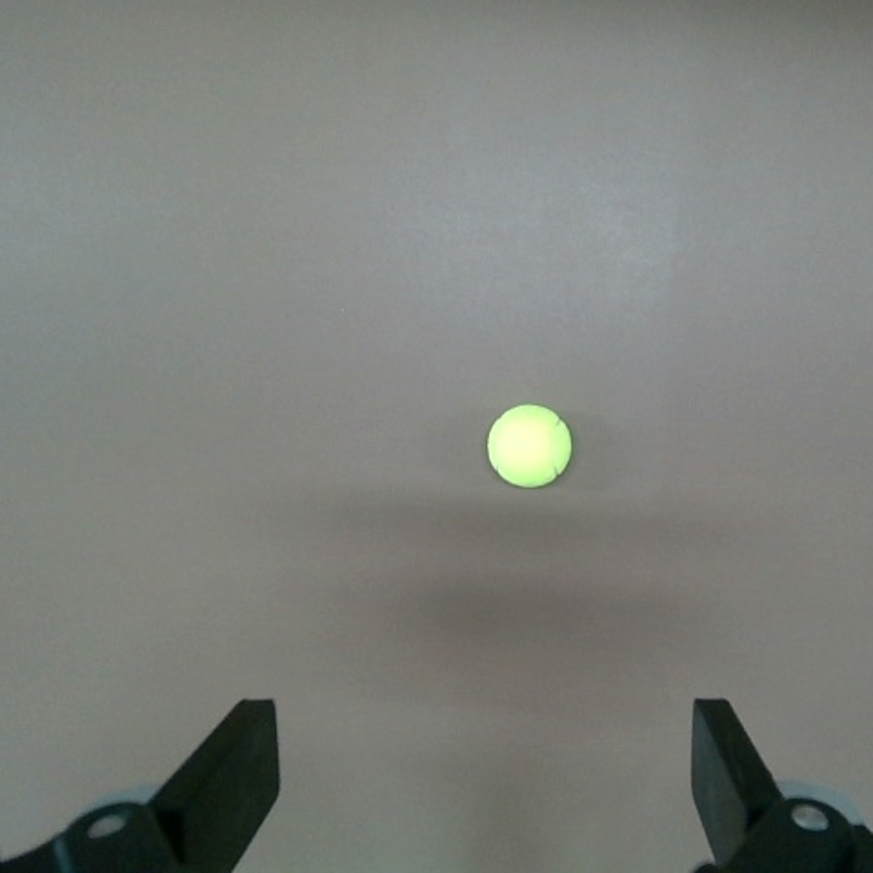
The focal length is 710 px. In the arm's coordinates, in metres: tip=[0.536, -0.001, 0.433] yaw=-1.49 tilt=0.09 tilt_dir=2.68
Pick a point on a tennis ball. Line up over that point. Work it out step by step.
Tennis ball: pixel (528, 437)
Where the gripper would land: (541, 442)
Offset right in the picture ≈ -0.010 m
Offset up in the picture ≈ 0.004 m
Picture right, in the arm's axes = (cos(yaw), sin(yaw)) = (cos(-1.49), sin(-1.49)) = (0.081, -0.997)
Picture up, in the arm's axes = (-sin(yaw), cos(yaw)) = (0.997, 0.081)
Move = offset right × picture right + offset up × picture up = -0.010 × (0.081, -0.997) + 0.004 × (0.997, 0.081) = (0.003, 0.010) m
New position = tip + move = (0.536, -0.001) + (0.003, 0.010) = (0.539, 0.009) m
Distance to move = √(0.003² + 0.010²) = 0.010 m
Lined up before the move (within 0.02 m)? 0.010 < 0.02, so yes
